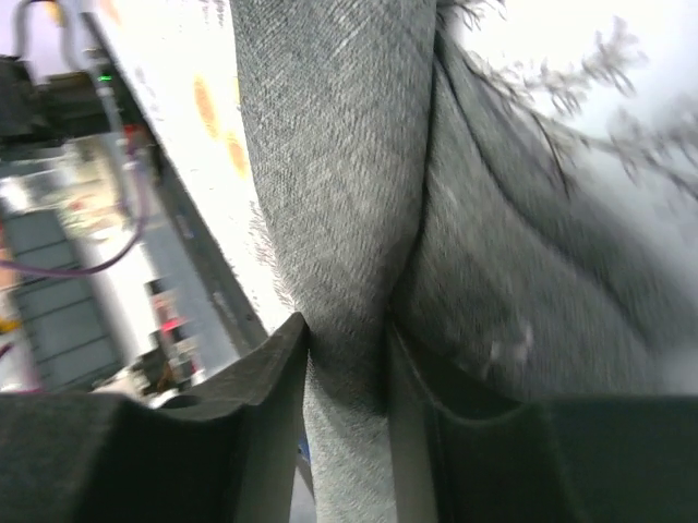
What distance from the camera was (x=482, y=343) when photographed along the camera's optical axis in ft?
0.398

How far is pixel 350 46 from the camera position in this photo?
0.321 ft

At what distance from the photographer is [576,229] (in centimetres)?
8.7

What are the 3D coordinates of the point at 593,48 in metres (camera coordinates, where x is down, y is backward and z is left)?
(-0.037, -0.073, -0.042)

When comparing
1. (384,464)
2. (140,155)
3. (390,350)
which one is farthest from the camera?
(140,155)

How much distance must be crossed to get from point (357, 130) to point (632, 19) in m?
0.057

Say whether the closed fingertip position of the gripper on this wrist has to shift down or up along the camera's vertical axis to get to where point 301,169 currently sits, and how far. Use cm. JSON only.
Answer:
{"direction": "up", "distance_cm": 4.5}

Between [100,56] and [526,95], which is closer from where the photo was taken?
[526,95]

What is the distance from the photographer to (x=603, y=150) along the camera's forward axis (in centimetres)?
7.7

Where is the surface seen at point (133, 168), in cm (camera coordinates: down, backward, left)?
(-12.4, -53.7, 27.2)

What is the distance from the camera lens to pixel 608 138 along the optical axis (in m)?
0.076

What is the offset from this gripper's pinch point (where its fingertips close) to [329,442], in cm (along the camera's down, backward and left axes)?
(4.3, -0.2, 0.6)

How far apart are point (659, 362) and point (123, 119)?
0.487m

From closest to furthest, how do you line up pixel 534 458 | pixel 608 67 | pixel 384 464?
1. pixel 534 458
2. pixel 608 67
3. pixel 384 464

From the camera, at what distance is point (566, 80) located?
78 mm

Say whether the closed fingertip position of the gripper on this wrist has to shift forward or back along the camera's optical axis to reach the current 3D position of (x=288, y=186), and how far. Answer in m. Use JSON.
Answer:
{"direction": "back", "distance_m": 0.029}

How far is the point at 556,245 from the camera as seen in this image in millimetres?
92

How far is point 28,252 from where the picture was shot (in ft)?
6.945

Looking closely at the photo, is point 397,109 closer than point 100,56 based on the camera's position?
Yes

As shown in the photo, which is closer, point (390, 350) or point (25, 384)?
point (390, 350)

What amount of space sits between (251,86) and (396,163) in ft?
0.147

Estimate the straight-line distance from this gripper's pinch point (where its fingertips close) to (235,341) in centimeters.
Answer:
28.8

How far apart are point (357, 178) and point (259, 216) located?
137mm

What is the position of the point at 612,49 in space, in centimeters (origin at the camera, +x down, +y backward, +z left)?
(-3.6, -7.0, -4.4)

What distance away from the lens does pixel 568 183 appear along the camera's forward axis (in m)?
0.085

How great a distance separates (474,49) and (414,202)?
0.038 metres

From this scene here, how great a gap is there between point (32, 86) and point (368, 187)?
0.441 metres
